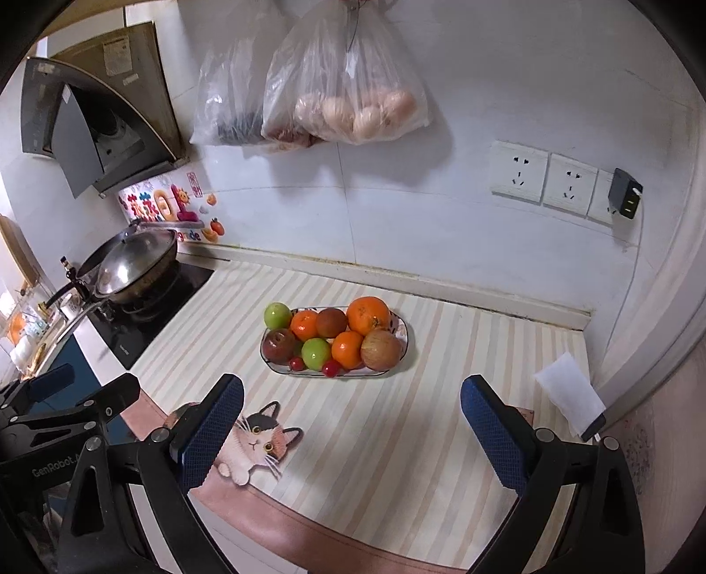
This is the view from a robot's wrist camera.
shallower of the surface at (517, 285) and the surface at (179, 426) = The surface at (179, 426).
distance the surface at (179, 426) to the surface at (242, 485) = 373 millimetres.
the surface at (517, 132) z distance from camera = 285 millimetres.
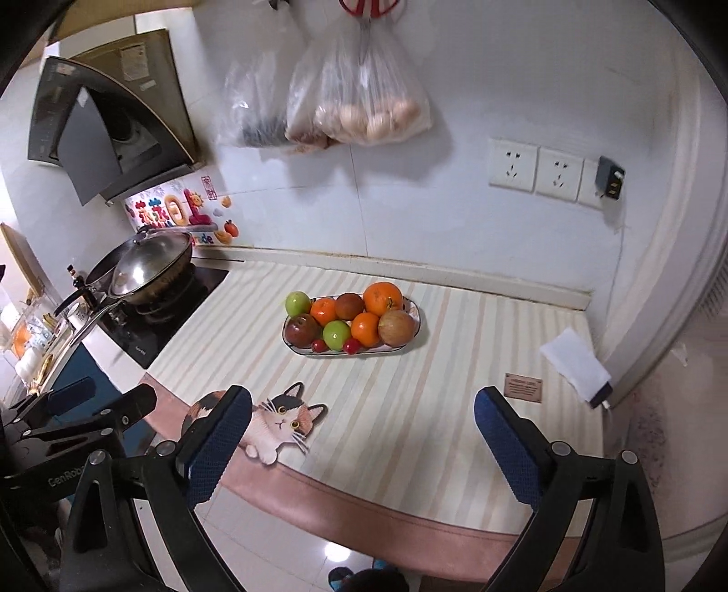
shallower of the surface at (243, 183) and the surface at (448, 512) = The surface at (448, 512).
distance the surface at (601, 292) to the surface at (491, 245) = 294 millimetres.
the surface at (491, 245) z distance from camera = 527 millimetres.
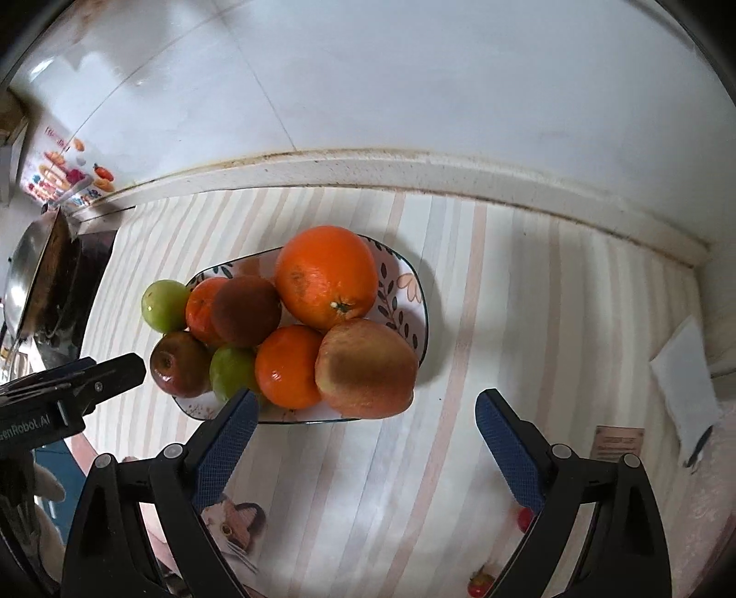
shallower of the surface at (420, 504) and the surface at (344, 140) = The surface at (420, 504).
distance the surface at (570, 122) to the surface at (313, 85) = 216 millimetres.
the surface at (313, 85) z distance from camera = 183 millimetres.
